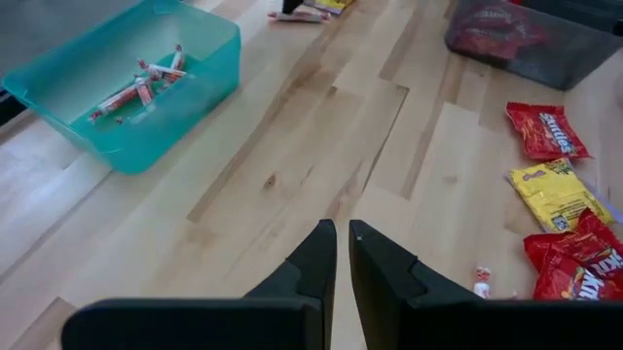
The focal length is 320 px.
Do I correct left or right to get aligned with the red packet near (x=552, y=142)?
right

Where does the yellow packet near (x=555, y=192) sit laterally compared with the fingertips?
219 mm right

Along the gripper's pointing direction, would the yellow packet near (x=555, y=192) lie beyond a 72 mm advance? True or false?
true

How much does the wrist need to advance for the fingertips to be even with the red packet near (x=552, y=142)?
240 mm

